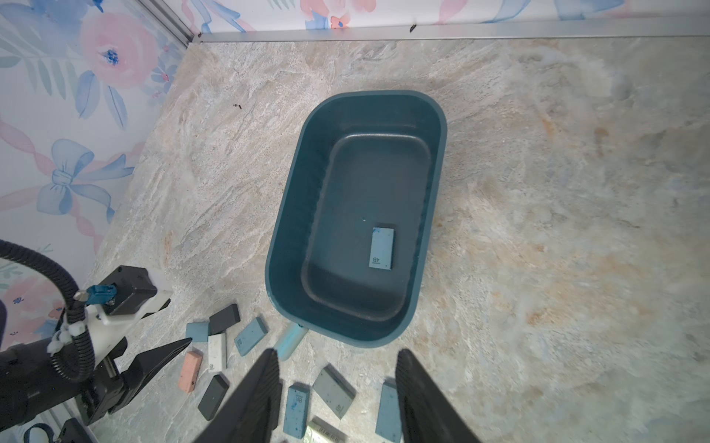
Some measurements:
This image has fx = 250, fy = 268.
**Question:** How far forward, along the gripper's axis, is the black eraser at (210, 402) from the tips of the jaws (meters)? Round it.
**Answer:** 0.13 m

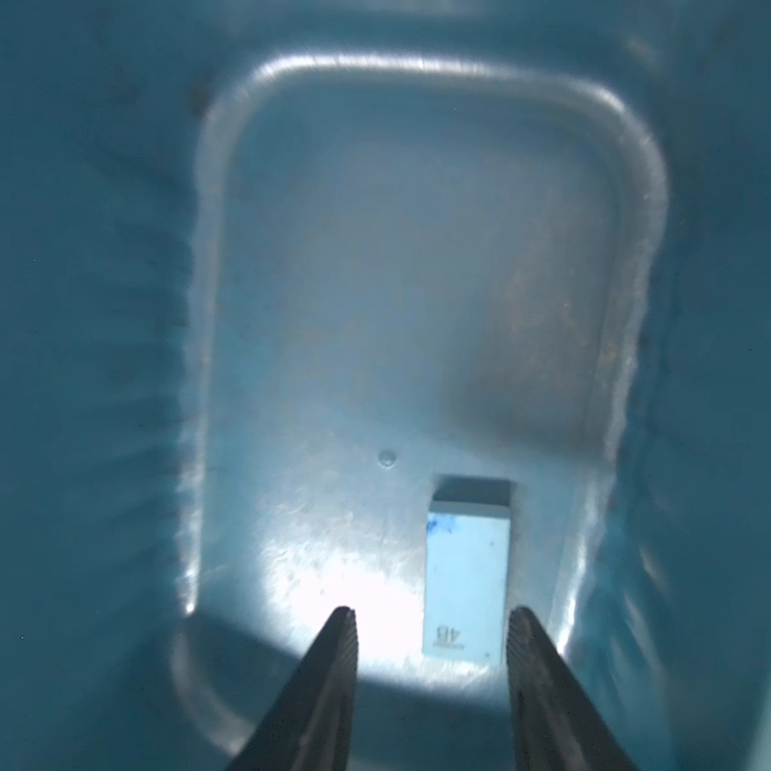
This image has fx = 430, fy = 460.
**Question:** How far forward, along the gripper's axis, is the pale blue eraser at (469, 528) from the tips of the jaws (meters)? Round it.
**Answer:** 0.03 m

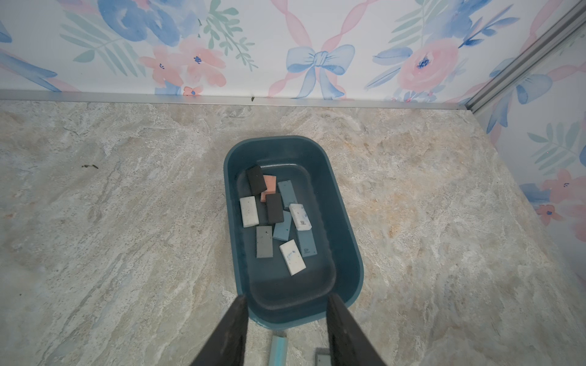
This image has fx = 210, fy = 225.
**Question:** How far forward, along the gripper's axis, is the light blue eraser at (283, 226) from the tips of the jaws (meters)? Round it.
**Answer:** 0.20 m

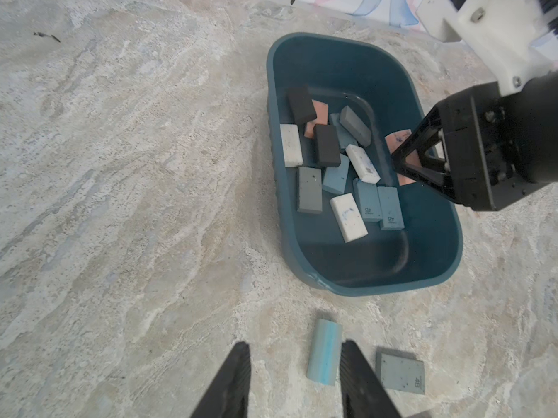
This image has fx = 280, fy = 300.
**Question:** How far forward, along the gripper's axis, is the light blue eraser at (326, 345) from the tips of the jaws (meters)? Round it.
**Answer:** 0.09 m

